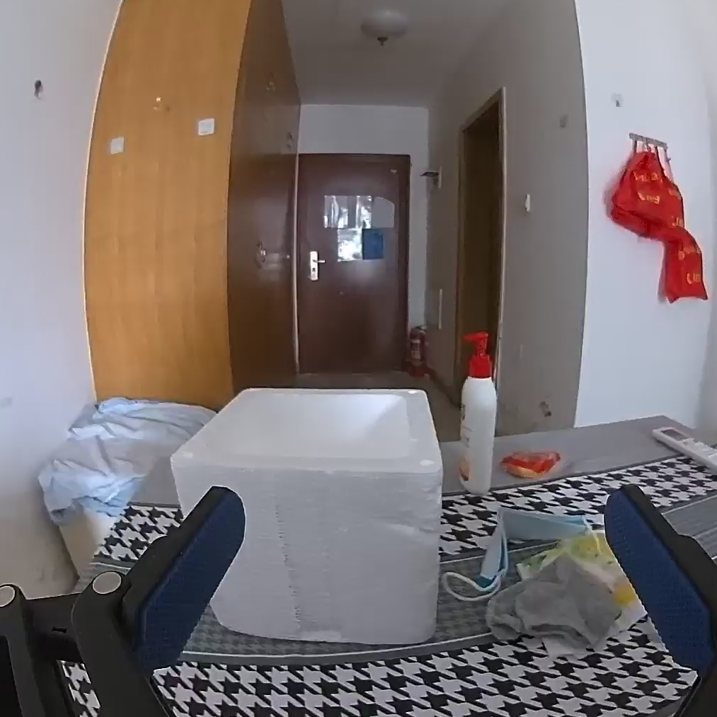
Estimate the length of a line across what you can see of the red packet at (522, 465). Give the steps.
True span ≈ 7.8 cm
Edge pixels: (502, 466), (558, 464)
Span in the image = √((558 − 502)² + (466 − 464)²) = 56 px
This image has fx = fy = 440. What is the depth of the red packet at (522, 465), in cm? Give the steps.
Distance = focal length × true span ÷ span in the image = 440 × 7.8 ÷ 56 = 61.3 cm
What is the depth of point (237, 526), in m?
0.10
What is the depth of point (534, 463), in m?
0.57
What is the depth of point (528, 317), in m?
2.01
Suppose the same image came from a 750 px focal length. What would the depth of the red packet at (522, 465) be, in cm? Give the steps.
Distance = focal length × true span ÷ span in the image = 750 × 7.8 ÷ 56 = 104.5 cm
